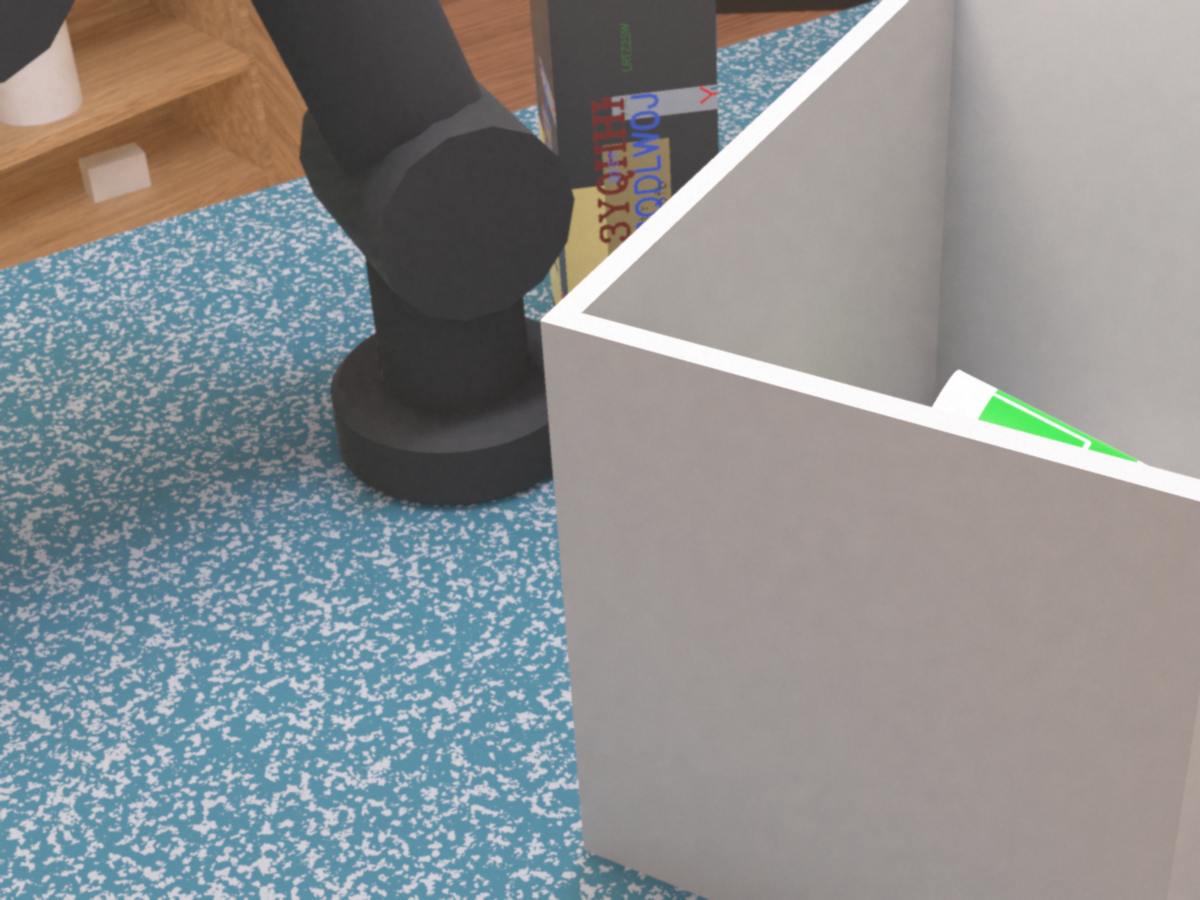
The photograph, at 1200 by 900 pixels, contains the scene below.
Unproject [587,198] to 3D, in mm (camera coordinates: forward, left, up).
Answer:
(905, 5, 109)

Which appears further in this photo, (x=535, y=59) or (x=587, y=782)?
(x=535, y=59)

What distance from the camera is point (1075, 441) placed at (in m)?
0.706

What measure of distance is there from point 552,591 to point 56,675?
0.199m

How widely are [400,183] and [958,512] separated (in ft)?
1.047

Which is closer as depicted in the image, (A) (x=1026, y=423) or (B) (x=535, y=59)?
(A) (x=1026, y=423)

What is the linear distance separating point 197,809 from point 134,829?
23 millimetres

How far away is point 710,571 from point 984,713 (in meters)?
0.090

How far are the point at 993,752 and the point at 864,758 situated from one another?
1.77 inches

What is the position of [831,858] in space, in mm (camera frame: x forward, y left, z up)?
(664, -74, -130)

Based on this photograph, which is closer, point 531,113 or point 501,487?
point 501,487

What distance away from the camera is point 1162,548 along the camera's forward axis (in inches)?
20.91

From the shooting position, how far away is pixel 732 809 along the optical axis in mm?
676

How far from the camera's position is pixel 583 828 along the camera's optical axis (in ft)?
2.374

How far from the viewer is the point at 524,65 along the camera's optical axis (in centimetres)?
307.5

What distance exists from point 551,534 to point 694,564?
0.257 metres

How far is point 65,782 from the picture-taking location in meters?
0.771

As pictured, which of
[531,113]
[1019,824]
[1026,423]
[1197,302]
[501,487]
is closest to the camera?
[1019,824]

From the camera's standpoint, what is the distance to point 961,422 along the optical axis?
549 mm

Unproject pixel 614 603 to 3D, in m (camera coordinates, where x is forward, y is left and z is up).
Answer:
(0.651, -0.005, -0.048)

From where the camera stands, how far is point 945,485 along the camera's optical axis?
1.826 feet

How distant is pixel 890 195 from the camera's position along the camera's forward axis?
2.632 feet

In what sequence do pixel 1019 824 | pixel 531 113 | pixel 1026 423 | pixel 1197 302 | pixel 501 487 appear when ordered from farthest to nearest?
pixel 531 113 > pixel 501 487 > pixel 1197 302 > pixel 1026 423 > pixel 1019 824
